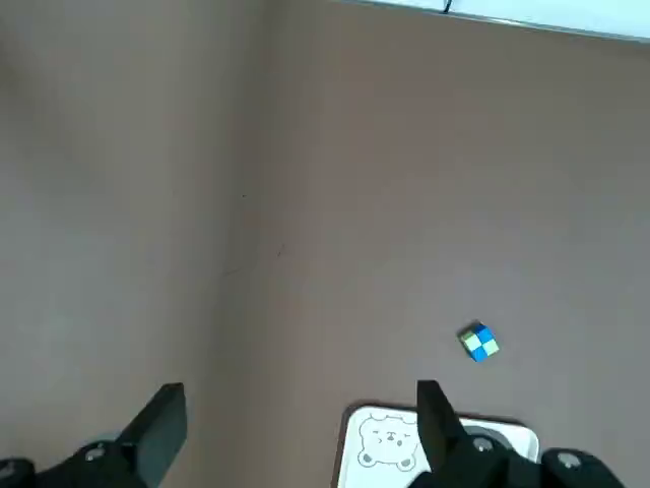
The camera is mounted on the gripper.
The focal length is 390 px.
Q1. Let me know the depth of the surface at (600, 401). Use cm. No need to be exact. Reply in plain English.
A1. The depth at the surface at (600, 401) is 62 cm.

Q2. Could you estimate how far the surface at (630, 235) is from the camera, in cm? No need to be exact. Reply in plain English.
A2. Seen from the camera, the surface at (630, 235) lies at a depth of 61 cm.

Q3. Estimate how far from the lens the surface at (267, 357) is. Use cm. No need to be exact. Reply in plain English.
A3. The surface at (267, 357) is at a depth of 60 cm.

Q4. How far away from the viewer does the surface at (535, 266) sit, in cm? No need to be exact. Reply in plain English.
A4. From the viewpoint of this photo, the surface at (535, 266) is 61 cm away.

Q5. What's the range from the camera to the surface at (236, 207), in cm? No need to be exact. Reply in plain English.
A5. The depth at the surface at (236, 207) is 58 cm.

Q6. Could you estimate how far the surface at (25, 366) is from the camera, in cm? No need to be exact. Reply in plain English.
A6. From the lens, the surface at (25, 366) is about 59 cm away.

